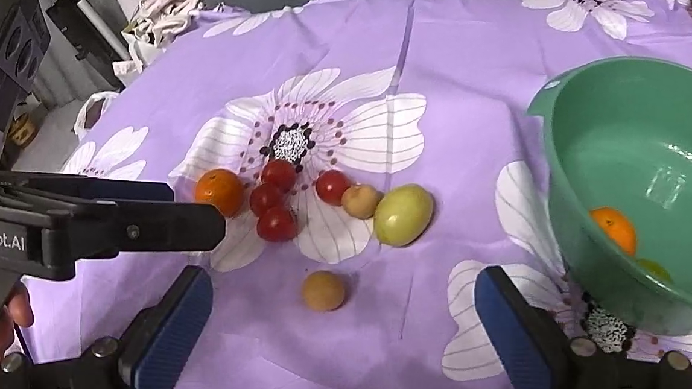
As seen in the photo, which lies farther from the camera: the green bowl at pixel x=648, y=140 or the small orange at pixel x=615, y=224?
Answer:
The green bowl
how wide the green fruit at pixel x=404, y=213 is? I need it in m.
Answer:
0.034 metres
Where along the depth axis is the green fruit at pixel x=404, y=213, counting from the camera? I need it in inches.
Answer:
9.1 inches
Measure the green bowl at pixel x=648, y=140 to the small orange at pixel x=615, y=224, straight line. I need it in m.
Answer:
0.124 metres
